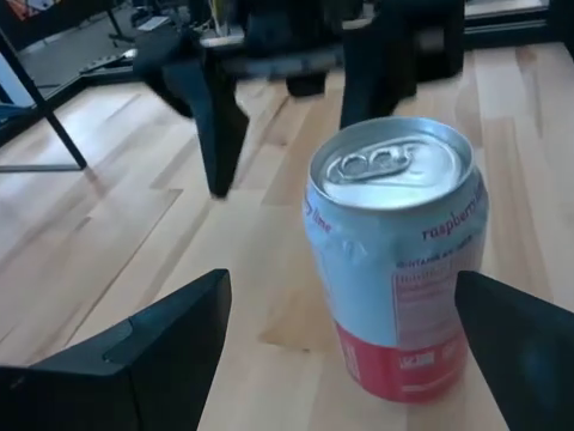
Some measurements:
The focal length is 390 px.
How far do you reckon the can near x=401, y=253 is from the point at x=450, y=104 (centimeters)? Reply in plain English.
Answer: Straight-line distance, the can near x=401, y=253 to the point at x=450, y=104: 32.7 cm.
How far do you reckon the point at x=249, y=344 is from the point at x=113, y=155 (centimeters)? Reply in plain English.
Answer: Straight-line distance, the point at x=249, y=344 to the point at x=113, y=155: 33.5 cm.
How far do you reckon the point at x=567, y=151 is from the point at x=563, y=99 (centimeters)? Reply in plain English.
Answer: Straight-line distance, the point at x=567, y=151 to the point at x=563, y=99: 8.9 cm.
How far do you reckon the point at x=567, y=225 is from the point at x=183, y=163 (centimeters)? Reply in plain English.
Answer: Straight-line distance, the point at x=567, y=225 to the point at x=183, y=163: 34.6 cm.
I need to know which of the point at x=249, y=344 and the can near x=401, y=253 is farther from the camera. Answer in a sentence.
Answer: Between the point at x=249, y=344 and the can near x=401, y=253, the one lying at greater depth is the point at x=249, y=344.
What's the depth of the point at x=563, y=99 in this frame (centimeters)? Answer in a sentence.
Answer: The depth of the point at x=563, y=99 is 35.2 cm.
